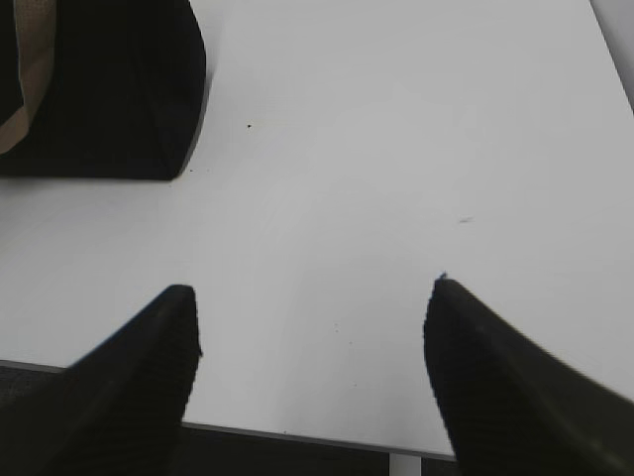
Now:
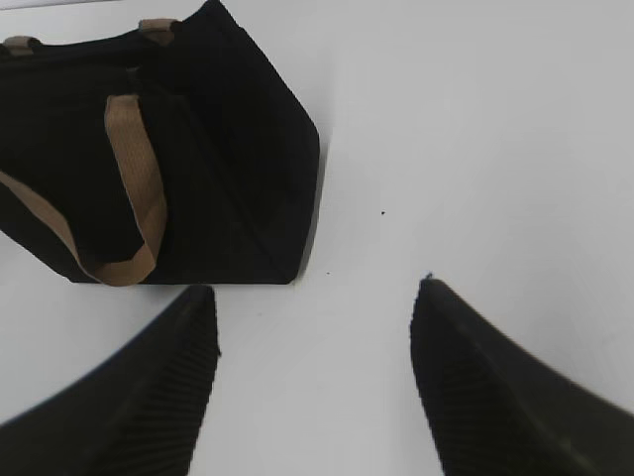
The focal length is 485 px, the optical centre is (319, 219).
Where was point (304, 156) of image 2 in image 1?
[194, 65]
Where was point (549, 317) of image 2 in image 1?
[407, 207]
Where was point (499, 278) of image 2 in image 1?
[368, 178]
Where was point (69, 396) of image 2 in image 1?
on the gripper
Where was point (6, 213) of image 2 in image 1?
out of view
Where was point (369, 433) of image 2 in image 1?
[240, 303]
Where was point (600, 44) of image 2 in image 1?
[453, 21]
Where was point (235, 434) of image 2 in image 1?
[91, 314]
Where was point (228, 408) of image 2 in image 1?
[85, 290]
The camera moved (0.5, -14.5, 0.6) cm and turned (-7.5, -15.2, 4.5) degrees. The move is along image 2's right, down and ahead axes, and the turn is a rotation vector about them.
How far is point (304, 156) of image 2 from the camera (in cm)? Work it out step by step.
In image 1: (194, 65)
Lens distortion: small
Corrected for the turn = (194, 65) rotated by (7.5, 15.2, -4.5) degrees = (308, 4)
Parallax in y = 4 − 156 = -152 px
Pixels from centre = 4 − 219 = -215 px
Depth = (focal length × move down − pixels from centre × move ahead) ÷ parallax = (485 × (-14.5) − (-215) × 0.6) ÷ (-152) = (-7032.5 − (-129)) ÷ (-152) = -6903.5 ÷ (-152) = 45.4 cm
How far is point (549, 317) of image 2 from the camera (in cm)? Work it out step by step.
In image 1: (407, 207)
Lens distortion: small
Corrected for the turn = (407, 207) rotated by (7.5, 15.2, -4.5) degrees = (548, 125)
Parallax in y = 125 − 317 = -192 px
Pixels from centre = 125 − 219 = -94 px
Depth = (focal length × move down − pixels from centre × move ahead) ÷ parallax = (485 × (-14.5) − (-94) × 0.6) ÷ (-192) = (-7032.5 − (-56.4)) ÷ (-192) = -6976.1 ÷ (-192) = 36.3 cm
